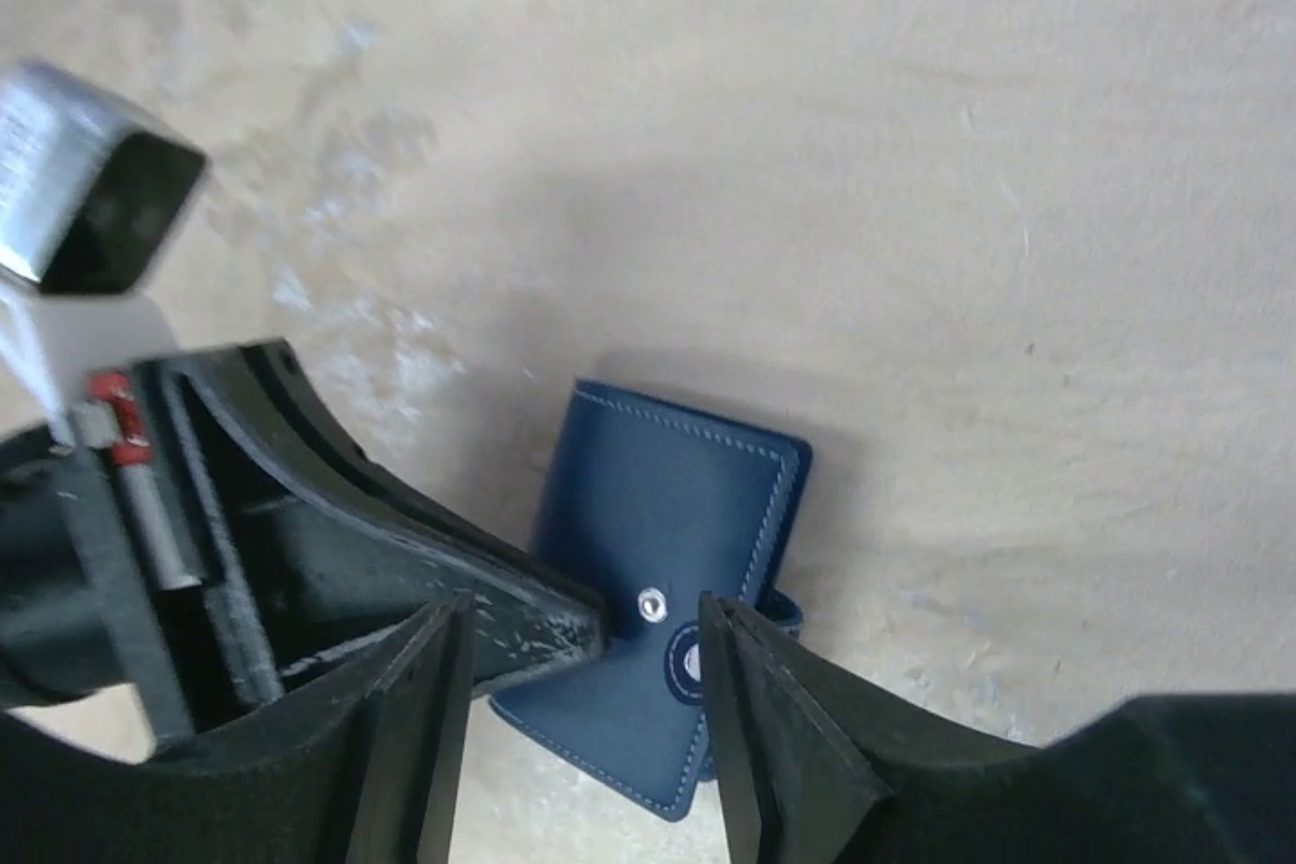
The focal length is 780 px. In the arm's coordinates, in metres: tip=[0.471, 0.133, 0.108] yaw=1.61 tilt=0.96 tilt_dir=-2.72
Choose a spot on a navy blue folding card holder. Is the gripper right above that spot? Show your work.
Navy blue folding card holder: at (675, 481)
Going straight down, the gripper lands at: (737, 598)
Offset right in the image: about -0.007 m
Offset up in the image: about 0.032 m
Image right, in the arm's axes = (cos(yaw), sin(yaw)) = (cos(1.61), sin(1.61)) = (-0.039, 0.999)
Image up, in the arm's axes = (-sin(yaw), cos(yaw)) = (-0.999, -0.039)
Move = offset right * image right + offset up * image up = -0.007 * (-0.039, 0.999) + 0.032 * (-0.999, -0.039) = (-0.032, -0.008) m
New position = tip + move = (0.471, 0.133) + (-0.032, -0.008) = (0.439, 0.125) m
Distance to move = sqrt((-0.032)^2 + (-0.008)^2) = 0.033 m
Lined up (within 0.02 m)? 0.033 >= 0.02, so no
